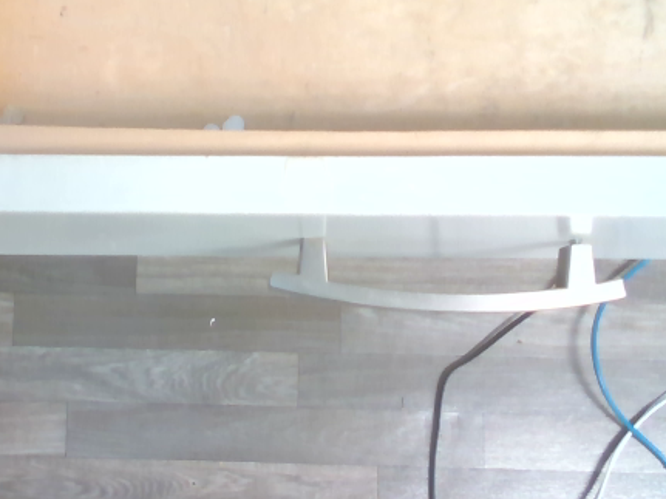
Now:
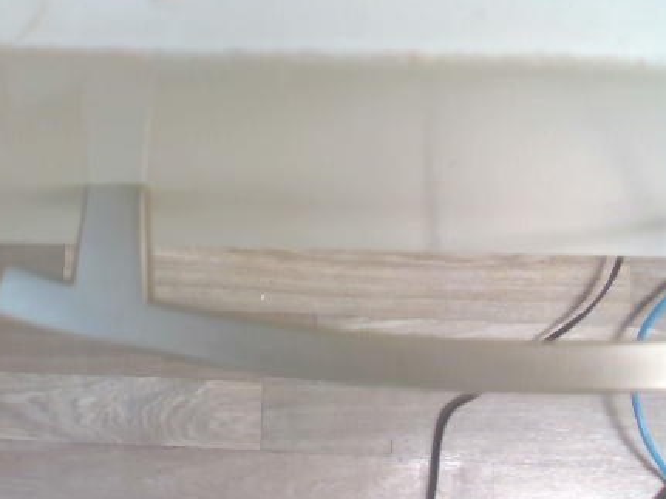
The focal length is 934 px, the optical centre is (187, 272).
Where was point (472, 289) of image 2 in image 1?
[464, 275]
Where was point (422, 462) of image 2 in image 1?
[427, 414]
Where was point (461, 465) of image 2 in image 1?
[458, 416]
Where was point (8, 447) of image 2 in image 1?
[96, 407]
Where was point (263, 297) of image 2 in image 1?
hidden
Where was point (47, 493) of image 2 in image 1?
[127, 443]
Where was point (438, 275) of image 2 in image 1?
[437, 265]
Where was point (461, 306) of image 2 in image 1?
[456, 289]
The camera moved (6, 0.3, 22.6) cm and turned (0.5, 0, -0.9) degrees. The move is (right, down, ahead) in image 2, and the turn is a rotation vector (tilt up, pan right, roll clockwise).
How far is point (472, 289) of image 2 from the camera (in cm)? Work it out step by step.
In image 1: (464, 275)
Lens distortion: small
With the camera's turn undone = (464, 275) rotated by (-0.5, 0, 0.9) degrees = (464, 288)
Parallax in x = 464 - 472 = -8 px, too small to triangulate
Estimated depth ~ 90.7 cm
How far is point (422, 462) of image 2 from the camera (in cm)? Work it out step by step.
In image 1: (427, 414)
Lens distortion: small
With the camera's turn undone = (427, 414) rotated by (-0.5, 0, 0.9) degrees = (425, 426)
Parallax in y = 426 - 462 = -36 px
Pixels from centre = 426 - 272 = 154 px
Depth = (focal length * move down - pixels from centre * move ahead) / parallax = (934 * 0.3 - 154 * 22.6) / (-36) = (280.2 - 3480.4) / (-36) = -3200.2 / (-36) = 88.9 cm
